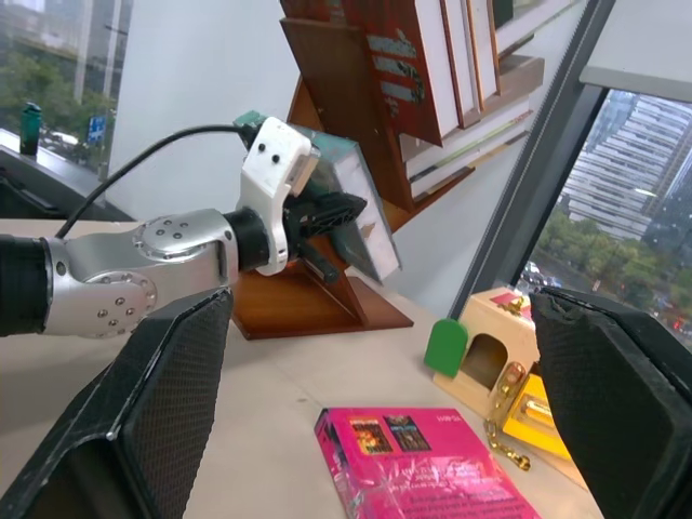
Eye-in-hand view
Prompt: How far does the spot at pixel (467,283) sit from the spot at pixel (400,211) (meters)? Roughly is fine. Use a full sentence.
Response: In the real scene, the spot at pixel (400,211) and the spot at pixel (467,283) are separated by 0.32 m, point to point.

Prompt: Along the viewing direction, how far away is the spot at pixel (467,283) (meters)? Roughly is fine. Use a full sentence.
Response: The camera is separated from the spot at pixel (467,283) by 0.79 m.

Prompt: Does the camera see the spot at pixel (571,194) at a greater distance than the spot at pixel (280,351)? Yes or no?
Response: yes

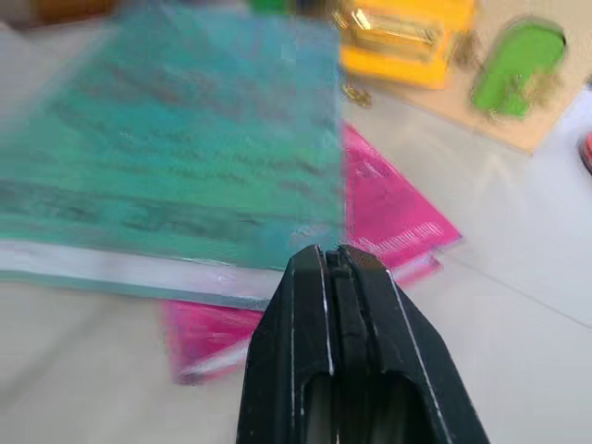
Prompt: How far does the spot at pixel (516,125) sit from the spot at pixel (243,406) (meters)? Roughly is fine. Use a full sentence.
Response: In the real scene, the spot at pixel (243,406) and the spot at pixel (516,125) are separated by 0.31 m, point to point.

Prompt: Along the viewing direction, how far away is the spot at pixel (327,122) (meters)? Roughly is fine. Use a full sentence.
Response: The camera is separated from the spot at pixel (327,122) by 0.20 m.

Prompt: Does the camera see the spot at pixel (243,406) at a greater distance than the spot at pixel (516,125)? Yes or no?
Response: no

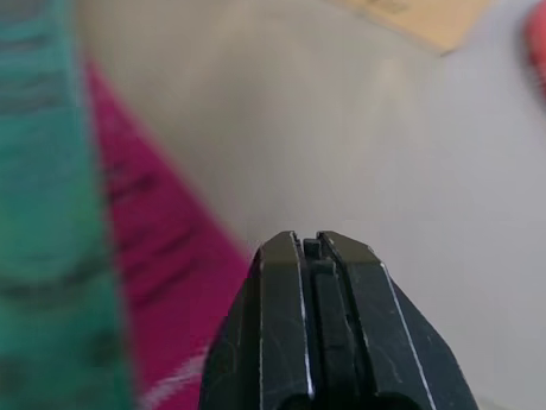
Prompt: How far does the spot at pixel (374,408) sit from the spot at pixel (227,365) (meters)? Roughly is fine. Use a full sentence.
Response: In the real scene, the spot at pixel (227,365) and the spot at pixel (374,408) are separated by 0.02 m, point to point.

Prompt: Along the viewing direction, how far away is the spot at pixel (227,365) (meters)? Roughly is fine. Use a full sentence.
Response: The camera is separated from the spot at pixel (227,365) by 0.06 m.

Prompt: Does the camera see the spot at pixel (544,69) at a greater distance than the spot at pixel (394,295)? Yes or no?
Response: yes

